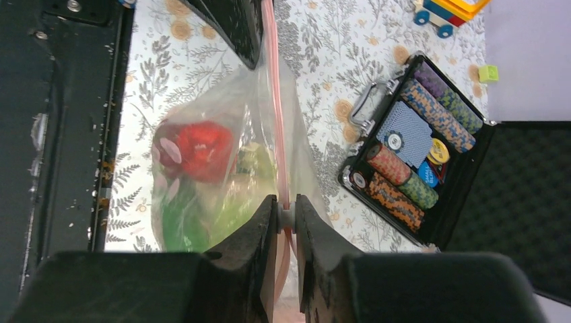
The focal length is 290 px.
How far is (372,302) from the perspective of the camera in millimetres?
31

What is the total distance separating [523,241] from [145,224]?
54.2 centimetres

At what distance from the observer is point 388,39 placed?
0.56 m

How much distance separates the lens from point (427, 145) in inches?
20.62

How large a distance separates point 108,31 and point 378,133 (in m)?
0.42

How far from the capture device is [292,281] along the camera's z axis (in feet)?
1.43

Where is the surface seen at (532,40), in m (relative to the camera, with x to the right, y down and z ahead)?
(0.492, -0.250, 0.581)

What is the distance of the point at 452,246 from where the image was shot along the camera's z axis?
0.49 meters

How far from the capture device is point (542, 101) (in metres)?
0.56

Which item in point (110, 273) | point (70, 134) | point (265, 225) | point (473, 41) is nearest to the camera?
point (110, 273)

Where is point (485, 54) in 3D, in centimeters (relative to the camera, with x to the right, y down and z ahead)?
(44.7, -25.1, 65.4)

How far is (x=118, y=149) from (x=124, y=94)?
0.244 ft

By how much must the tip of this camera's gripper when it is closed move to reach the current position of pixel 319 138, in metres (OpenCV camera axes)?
(0.052, -0.062, 0.329)

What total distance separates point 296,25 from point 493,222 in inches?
18.10

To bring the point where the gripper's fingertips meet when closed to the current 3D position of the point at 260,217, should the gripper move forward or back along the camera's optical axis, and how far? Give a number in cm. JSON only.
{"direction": "back", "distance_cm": 4.2}

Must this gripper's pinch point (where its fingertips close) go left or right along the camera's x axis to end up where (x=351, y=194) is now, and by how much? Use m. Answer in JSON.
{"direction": "right", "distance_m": 0.104}

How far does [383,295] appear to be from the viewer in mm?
31

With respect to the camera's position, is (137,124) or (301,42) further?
(301,42)

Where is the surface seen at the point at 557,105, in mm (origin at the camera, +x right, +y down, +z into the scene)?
(498, -109, 532)

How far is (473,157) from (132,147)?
1.899 ft

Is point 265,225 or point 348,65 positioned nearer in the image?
point 265,225

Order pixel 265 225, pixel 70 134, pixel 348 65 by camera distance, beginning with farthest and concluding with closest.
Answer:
pixel 348 65, pixel 70 134, pixel 265 225

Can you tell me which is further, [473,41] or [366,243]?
[473,41]

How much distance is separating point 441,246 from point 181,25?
54.3cm

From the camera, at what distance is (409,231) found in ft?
1.60

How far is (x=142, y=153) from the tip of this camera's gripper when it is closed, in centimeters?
30.3

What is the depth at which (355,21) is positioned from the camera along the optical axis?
0.53m
